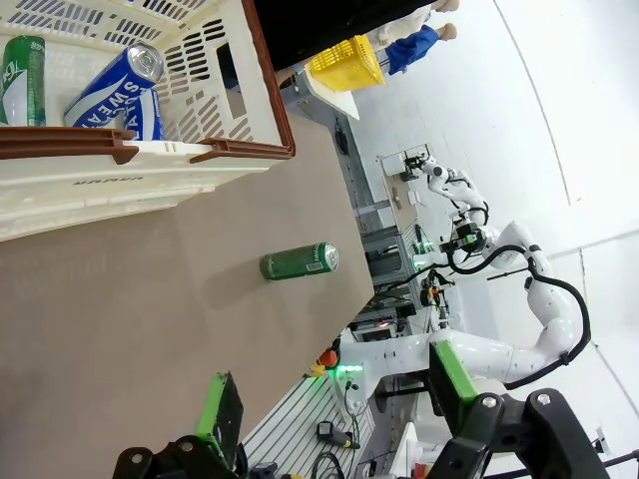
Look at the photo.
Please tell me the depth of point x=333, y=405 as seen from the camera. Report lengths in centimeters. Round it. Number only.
101
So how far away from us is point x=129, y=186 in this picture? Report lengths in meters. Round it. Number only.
0.29
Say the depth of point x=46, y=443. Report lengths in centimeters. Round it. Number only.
23
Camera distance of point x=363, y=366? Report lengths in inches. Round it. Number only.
42
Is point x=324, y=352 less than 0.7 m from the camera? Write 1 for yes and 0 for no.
0
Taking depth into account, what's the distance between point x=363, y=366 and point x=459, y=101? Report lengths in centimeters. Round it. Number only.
371
